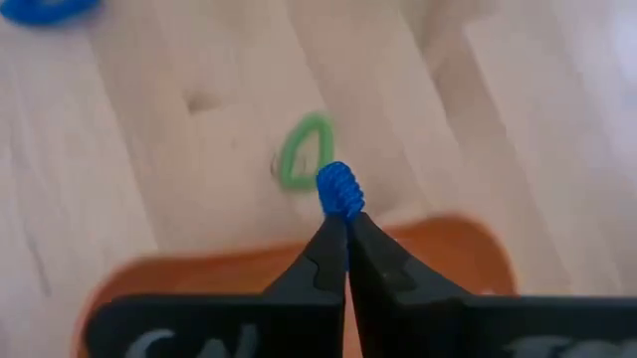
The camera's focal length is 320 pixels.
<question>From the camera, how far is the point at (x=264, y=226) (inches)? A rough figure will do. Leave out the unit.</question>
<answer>9</answer>
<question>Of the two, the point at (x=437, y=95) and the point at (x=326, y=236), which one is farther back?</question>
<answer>point at (x=437, y=95)</answer>
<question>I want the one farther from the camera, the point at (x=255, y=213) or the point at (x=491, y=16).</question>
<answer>point at (x=491, y=16)</answer>
